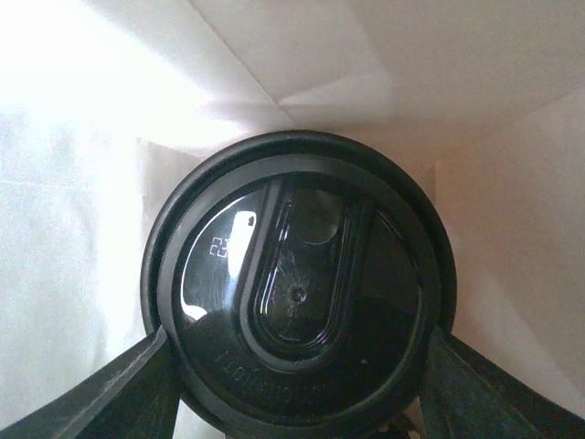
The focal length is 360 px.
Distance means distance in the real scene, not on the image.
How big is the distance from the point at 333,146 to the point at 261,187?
0.024 m

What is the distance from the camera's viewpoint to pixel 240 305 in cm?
9.9

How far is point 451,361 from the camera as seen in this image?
0.072 meters

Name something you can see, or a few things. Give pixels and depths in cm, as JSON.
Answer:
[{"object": "takeout coffee", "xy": [297, 284], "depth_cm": 10.1}]

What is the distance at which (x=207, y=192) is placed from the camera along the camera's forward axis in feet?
0.336

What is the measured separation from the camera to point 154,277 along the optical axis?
104 millimetres

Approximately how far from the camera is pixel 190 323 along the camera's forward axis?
10.0 cm

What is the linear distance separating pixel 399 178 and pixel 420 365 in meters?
0.052

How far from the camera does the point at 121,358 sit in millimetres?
74

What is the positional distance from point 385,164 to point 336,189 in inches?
0.68

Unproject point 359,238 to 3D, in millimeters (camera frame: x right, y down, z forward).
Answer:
(20, 5, 101)

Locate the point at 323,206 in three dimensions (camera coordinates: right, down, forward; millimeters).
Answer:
(10, -4, 103)

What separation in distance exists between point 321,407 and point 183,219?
0.064 meters

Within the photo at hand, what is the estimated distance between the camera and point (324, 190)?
0.103 metres

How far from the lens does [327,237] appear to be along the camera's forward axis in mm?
103
